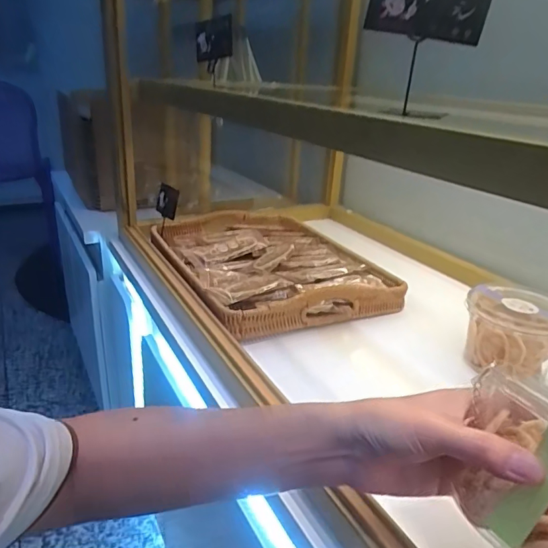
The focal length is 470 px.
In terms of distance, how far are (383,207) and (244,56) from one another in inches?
17.19

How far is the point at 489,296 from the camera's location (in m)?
0.592

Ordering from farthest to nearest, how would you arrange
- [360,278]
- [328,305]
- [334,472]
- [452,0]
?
[360,278], [328,305], [452,0], [334,472]

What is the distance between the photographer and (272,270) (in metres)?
0.756

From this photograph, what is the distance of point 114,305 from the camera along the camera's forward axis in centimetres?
106.7

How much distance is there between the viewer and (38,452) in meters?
0.306

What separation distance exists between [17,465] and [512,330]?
47.4 centimetres

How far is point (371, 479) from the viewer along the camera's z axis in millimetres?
310

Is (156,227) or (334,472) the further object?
(156,227)

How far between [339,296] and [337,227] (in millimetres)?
485

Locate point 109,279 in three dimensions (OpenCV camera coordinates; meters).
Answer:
(-0.358, 0.012, 1.024)

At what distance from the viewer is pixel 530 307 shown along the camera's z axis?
558 millimetres

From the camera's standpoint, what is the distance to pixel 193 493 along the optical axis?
349 millimetres

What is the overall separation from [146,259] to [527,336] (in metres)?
0.589

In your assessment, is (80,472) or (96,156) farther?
(96,156)

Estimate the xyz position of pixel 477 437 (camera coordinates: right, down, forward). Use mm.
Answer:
(111, 89, 257)

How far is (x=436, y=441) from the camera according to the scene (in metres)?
0.268

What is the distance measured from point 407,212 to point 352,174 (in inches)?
5.89

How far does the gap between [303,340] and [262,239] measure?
292 mm

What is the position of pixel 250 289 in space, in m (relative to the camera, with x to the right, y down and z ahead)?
(-0.032, 0.021, 0.658)

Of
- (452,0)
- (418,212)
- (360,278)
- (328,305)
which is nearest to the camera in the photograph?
(452,0)

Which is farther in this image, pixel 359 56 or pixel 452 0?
pixel 359 56

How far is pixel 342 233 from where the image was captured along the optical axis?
1.081 metres
